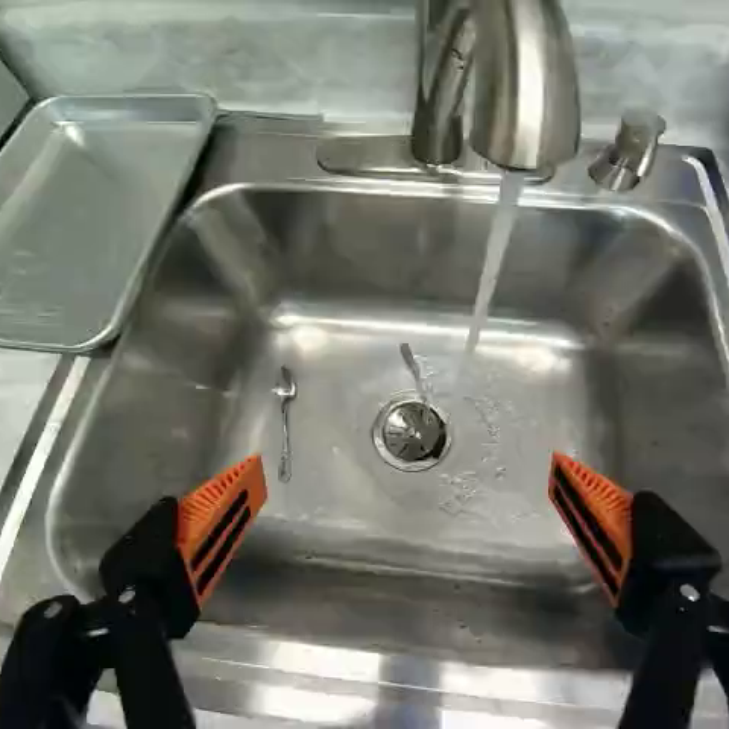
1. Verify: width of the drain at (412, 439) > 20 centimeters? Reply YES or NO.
NO
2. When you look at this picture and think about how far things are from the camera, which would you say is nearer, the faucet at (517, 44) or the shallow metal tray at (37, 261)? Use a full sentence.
Of the faucet at (517, 44) and the shallow metal tray at (37, 261), the camera is closer to the faucet.
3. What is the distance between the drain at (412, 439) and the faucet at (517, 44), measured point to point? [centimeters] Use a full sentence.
In the real scene, the drain at (412, 439) and the faucet at (517, 44) are separated by 42.9 centimeters, point to point.
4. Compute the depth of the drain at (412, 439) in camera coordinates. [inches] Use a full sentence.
The drain at (412, 439) lies at roughly 20.3 inches from the camera.
